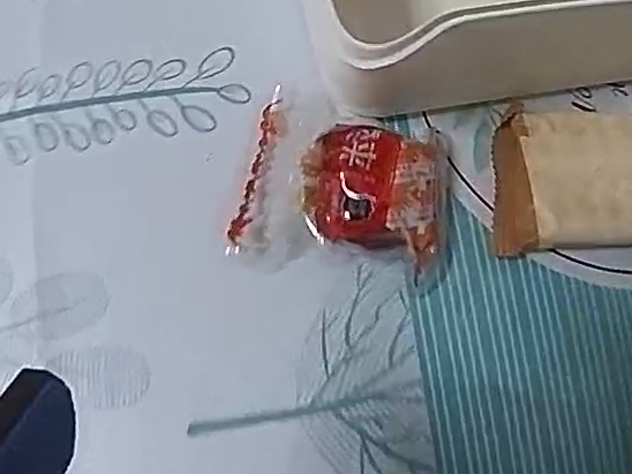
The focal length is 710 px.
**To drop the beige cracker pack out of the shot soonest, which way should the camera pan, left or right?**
Left.

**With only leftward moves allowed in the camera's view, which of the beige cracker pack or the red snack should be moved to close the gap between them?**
The beige cracker pack.

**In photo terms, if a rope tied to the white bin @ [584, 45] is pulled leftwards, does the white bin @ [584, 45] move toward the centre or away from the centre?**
Toward the centre.

